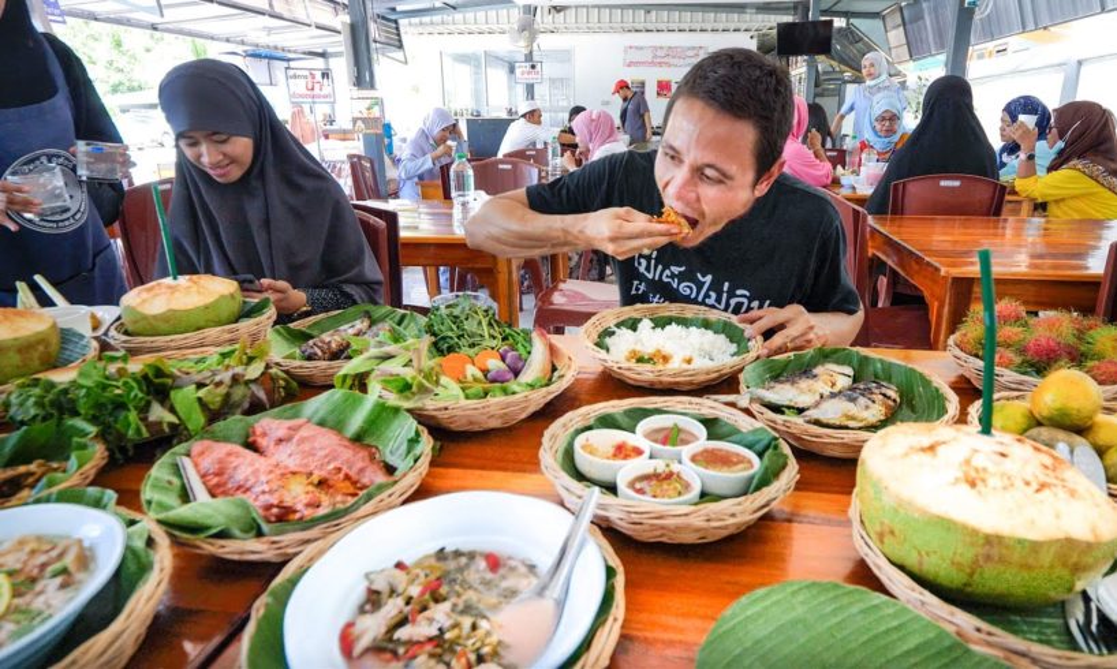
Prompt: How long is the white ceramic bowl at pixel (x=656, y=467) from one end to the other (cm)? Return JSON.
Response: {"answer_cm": 7.7}

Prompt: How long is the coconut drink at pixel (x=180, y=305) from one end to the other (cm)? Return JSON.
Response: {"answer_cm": 16.7}

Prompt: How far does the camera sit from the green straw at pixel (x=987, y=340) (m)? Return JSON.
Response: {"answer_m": 0.552}

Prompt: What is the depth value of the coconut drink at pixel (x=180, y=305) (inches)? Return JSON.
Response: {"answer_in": 39.2}

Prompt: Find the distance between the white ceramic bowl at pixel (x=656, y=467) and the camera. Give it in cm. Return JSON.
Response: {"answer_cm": 68.5}

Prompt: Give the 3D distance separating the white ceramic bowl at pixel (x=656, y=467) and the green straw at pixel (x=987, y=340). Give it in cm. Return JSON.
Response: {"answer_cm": 29.5}

